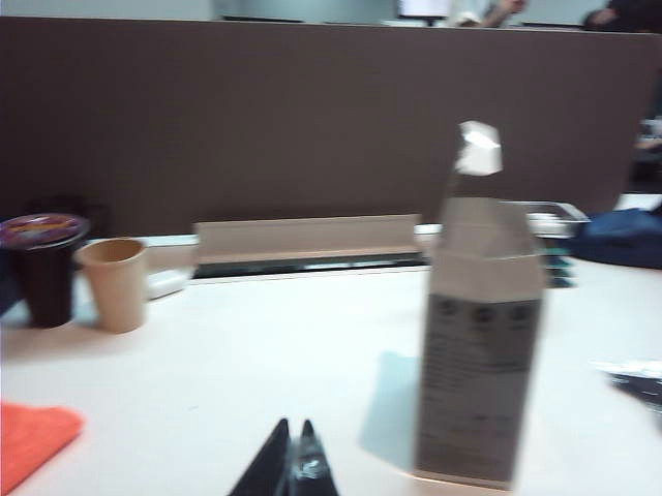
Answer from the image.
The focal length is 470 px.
Determine the additional camera distance of the spot at pixel (62, 154) over the dark cup at (41, 267). about 0.194 meters
What depth does the camera see the mask box at (482, 341) at? about 0.308 meters
Estimate the camera's range to the spot at pixel (617, 226). about 0.763 meters
When you look at this photo, can you tell me which of the two, the spot at pixel (80, 293) or the spot at pixel (234, 409), is positioned farther away from the camera that took it? the spot at pixel (80, 293)
Find the depth of the spot at pixel (95, 204). about 0.745 meters
